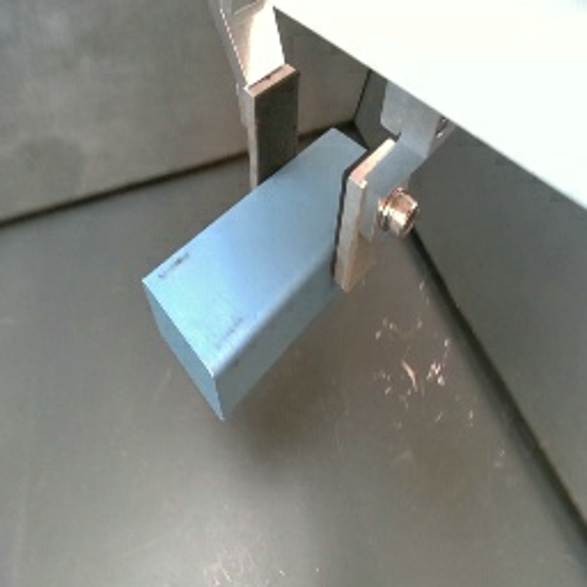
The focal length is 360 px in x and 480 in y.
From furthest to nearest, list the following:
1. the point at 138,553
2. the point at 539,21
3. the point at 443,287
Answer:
the point at 443,287
the point at 138,553
the point at 539,21

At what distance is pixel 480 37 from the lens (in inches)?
2.46

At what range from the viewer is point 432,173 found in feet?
0.80

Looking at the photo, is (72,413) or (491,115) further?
(72,413)

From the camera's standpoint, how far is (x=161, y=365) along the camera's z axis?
211 millimetres

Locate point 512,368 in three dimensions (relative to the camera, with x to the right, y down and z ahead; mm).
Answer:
(119, 28, 187)

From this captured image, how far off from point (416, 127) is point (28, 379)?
0.23 metres

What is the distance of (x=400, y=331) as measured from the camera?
0.715 feet

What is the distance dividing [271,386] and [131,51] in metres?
0.21

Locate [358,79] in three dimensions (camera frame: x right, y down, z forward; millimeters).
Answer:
(61, -137, 301)

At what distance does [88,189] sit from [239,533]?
0.724ft

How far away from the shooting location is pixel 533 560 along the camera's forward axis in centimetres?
16.0

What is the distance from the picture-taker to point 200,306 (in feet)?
0.40

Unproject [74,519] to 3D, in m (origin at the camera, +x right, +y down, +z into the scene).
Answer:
(-0.103, 0.082, 0.173)

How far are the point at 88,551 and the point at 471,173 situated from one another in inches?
10.29

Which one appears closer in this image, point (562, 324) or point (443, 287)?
point (562, 324)

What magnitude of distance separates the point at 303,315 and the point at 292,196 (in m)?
0.04

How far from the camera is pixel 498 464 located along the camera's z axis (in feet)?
0.59

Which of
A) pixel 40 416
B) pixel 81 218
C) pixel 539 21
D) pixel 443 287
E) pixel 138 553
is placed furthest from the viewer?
pixel 81 218

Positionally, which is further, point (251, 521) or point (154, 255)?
point (154, 255)

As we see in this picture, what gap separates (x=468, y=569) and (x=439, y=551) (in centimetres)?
1.3

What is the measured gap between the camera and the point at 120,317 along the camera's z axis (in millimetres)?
228

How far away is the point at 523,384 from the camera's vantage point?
183 millimetres
